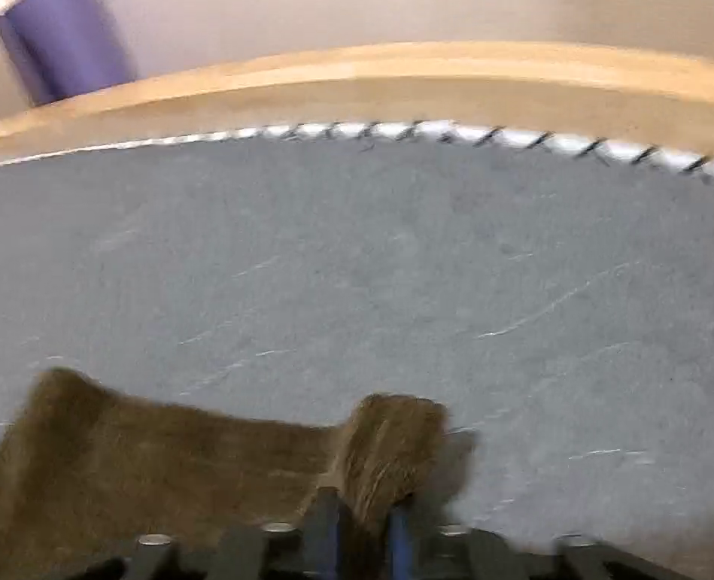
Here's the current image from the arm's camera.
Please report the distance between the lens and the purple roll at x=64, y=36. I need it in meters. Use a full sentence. The camera is separated from the purple roll at x=64, y=36 by 0.912 m.
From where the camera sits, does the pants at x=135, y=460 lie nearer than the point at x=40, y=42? Yes.
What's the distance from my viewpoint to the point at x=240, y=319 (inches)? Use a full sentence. Looking through the camera, the point at x=240, y=319 is about 12.5 in away.
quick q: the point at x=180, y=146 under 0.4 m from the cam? No.
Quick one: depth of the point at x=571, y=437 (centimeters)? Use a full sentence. Measured from the camera, the point at x=571, y=437 is 20.7 cm away.
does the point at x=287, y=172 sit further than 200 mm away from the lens Yes.
